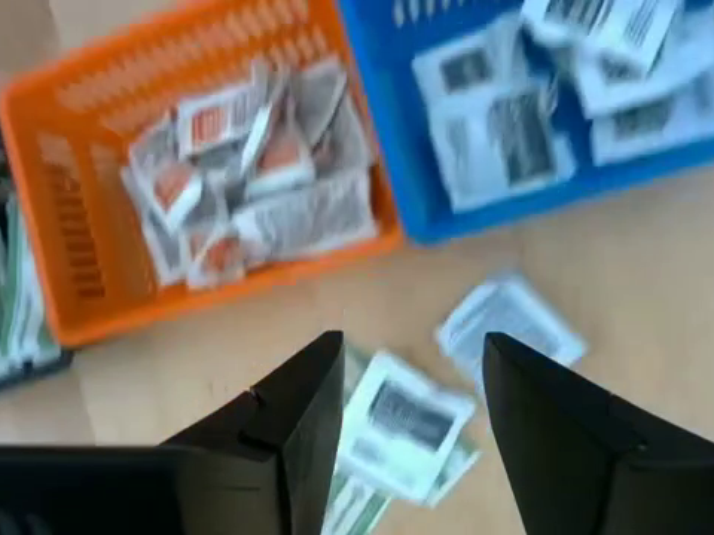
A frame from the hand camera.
How far back from the lens is point column 693, row 363? In cm, please.
19.1

i need the depth for point column 411, row 263
In cm, please.
21.7

Can you tell how far point column 586, row 205 is from the camera? In cm, please.
20.1

depth of point column 145, row 440
In cm, please.
24.7

Distance of point column 505, row 57 from the lens? In cm, please.
19.9

How far back from the lens is point column 589, row 43? In cm, please.
18.2

